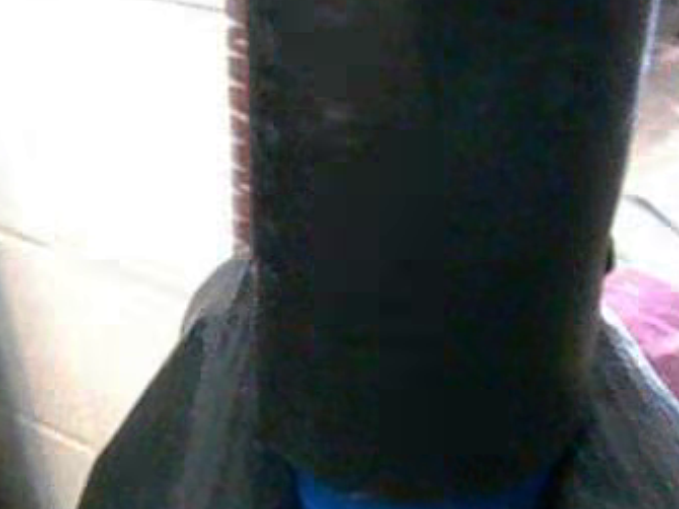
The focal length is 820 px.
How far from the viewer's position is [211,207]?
568mm

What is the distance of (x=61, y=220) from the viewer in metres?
0.65

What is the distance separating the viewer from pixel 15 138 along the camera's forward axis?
2.076 feet

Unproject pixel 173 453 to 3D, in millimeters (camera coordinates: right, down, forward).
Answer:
(-12, 15, 62)

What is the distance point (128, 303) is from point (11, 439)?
29.4 centimetres

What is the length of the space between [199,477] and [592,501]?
1.12 inches

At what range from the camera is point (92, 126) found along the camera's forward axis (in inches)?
23.05

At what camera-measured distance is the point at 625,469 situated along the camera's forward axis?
6.2 centimetres

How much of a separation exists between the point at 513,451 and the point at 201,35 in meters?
0.48

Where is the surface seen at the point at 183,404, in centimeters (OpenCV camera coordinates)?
(-1.2, 1.2, 6.5)

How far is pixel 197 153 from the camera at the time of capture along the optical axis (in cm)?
54.9

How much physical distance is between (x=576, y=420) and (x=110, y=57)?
532 mm

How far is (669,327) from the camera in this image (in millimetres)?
1195

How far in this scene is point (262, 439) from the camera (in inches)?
2.44

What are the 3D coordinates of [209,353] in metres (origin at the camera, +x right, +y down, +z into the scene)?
(-0.011, 0.008, 0.067)

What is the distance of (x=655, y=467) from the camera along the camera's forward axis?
0.06 metres
